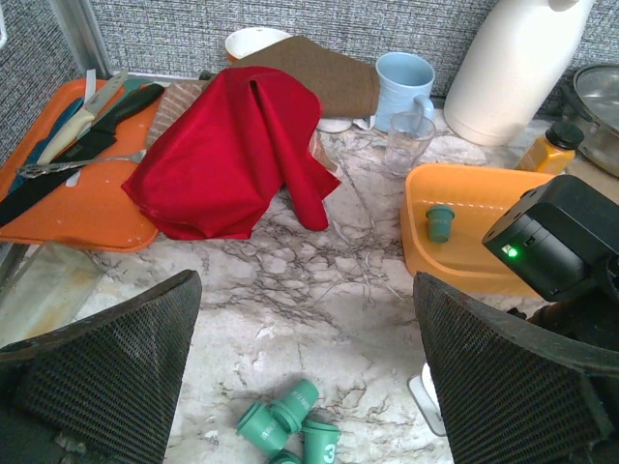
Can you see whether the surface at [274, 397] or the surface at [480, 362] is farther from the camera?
surface at [274, 397]
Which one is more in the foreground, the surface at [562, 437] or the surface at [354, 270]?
surface at [562, 437]
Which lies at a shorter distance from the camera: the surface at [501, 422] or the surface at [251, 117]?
surface at [501, 422]
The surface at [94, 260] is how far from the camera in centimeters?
43.5
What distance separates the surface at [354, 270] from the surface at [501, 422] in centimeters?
38.3
